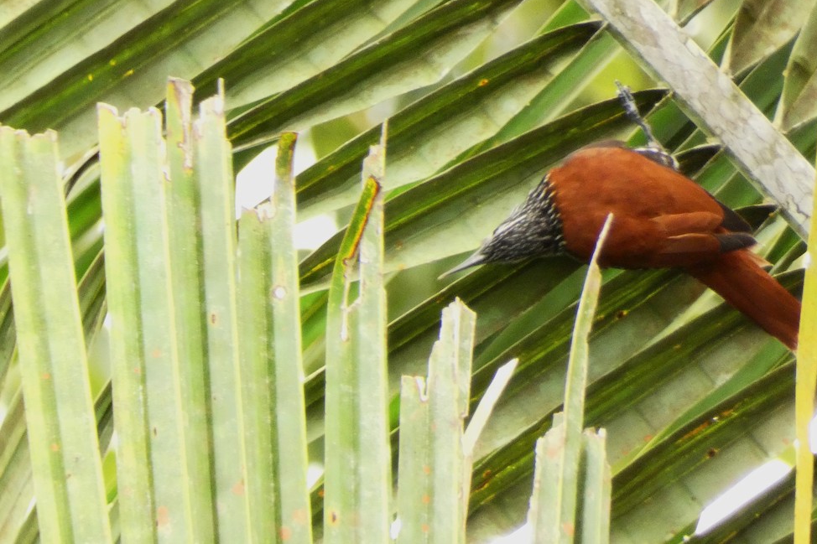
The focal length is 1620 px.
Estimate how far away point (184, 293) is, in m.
0.633
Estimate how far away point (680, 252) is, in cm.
93.0
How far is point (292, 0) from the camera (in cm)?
85.8
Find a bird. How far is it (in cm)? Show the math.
Location: (641, 228)
Edge pixels: (529, 194), (798, 303)
Apparent span = √((798 − 529)² + (303 − 194)²) = 290 px
Actual span ≈ 16.7 cm
Depth = focal length × actual span / apparent span = 1620 × 16.7 / 290 = 93.3 cm
